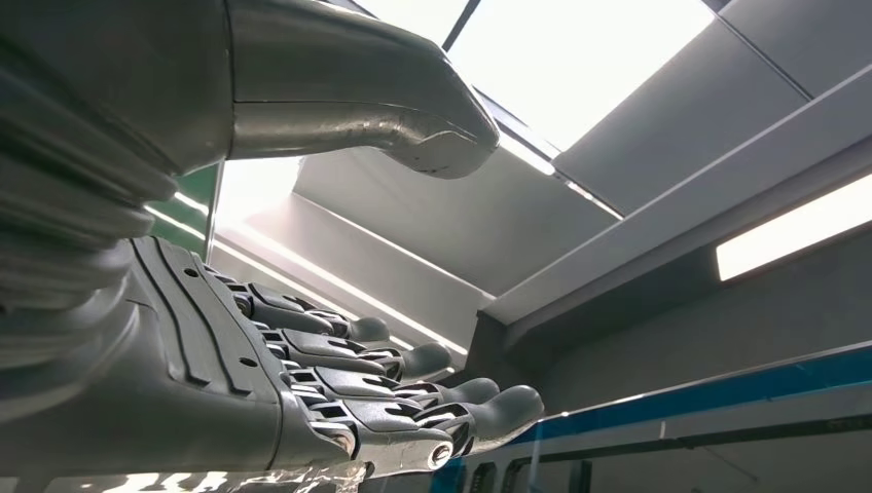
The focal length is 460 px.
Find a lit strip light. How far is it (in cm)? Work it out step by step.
Location: (792, 231)
Edge pixels: (789, 211), (805, 247)
Size in the image = √((805 - 789)² + (247 - 211)²) = 39 px
True size ≈ 14.7 cm
Distance from the camera = focal length · true size / size in the image = 460 · 14.7 / 39 = 173.4 cm
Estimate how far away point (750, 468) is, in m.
2.364
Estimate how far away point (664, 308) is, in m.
3.493
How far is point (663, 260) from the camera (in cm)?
317.2
